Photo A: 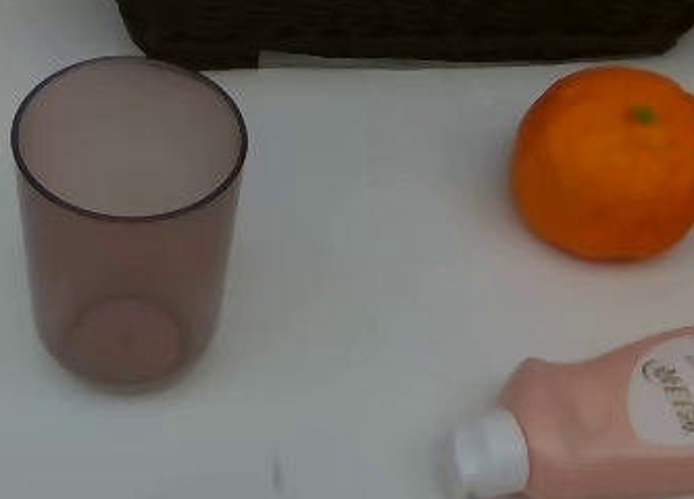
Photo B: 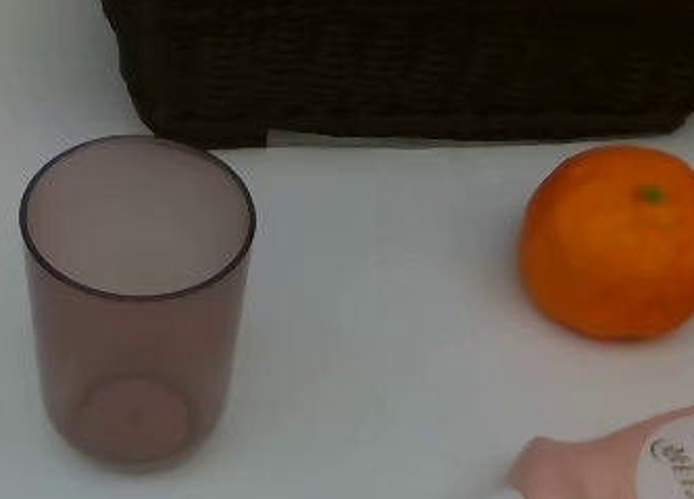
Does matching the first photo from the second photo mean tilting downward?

yes

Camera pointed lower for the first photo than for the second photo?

yes

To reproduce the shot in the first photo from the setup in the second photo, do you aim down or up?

down

